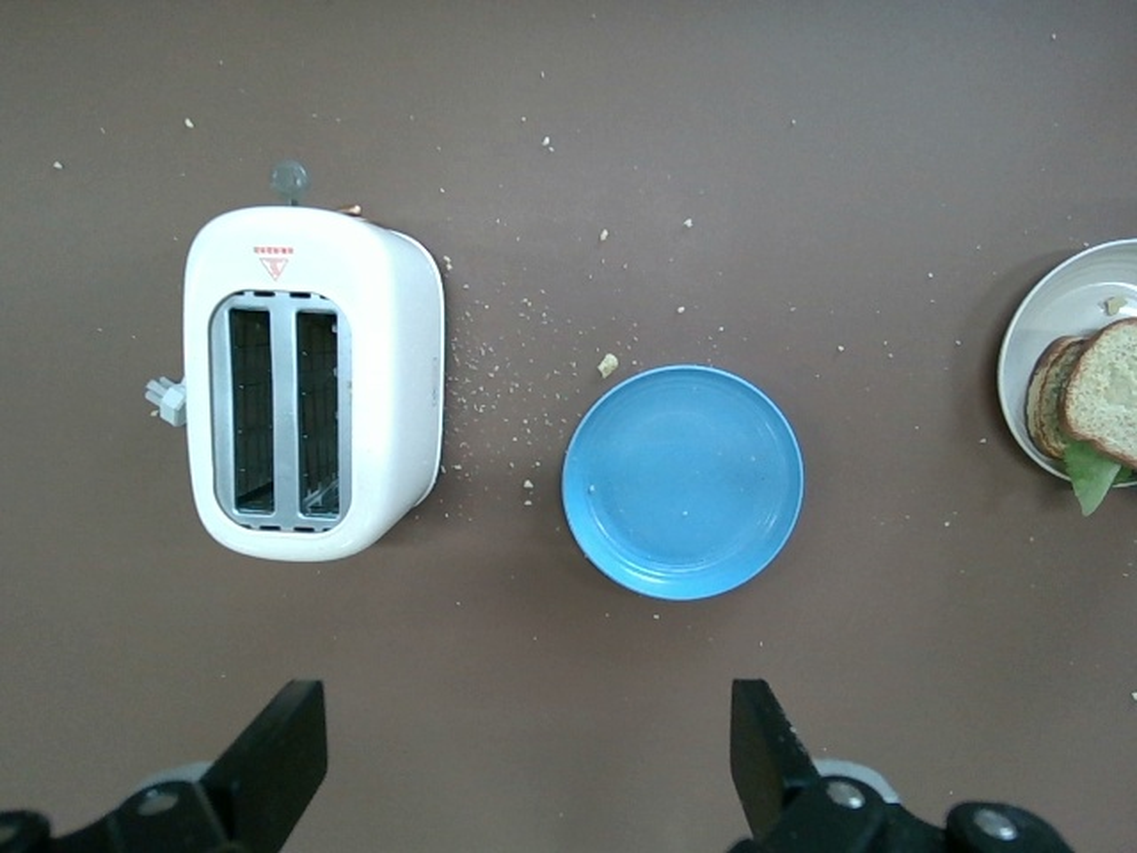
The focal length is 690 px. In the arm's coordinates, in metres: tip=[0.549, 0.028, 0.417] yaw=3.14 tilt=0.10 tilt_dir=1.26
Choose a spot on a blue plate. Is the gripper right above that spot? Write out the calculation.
Blue plate: pixel (684, 475)
Spot straight below the gripper: (577, 414)
Gap right in the picture ~ 0.089 m
Gap up in the picture ~ -0.053 m
Picture right, in the arm's axes = (cos(yaw), sin(yaw)) = (cos(3.14), sin(3.14)) = (-1.000, 0.002)
Picture up, in the arm's axes = (-sin(yaw), cos(yaw)) = (-0.002, -1.000)
Move = gap right * picture right + gap up * picture up = 0.089 * (-1.000, 0.002) + (-0.053) * (-0.002, -1.000) = (-0.089, 0.053) m
Target = tip + move = (0.549, 0.028) + (-0.089, 0.053) = (0.460, 0.081) m
Length of the move = sqrt((-0.089)**2 + 0.053**2) = 0.104 m
Lined up (within 0.02 m)? 0.104 >= 0.02, so no
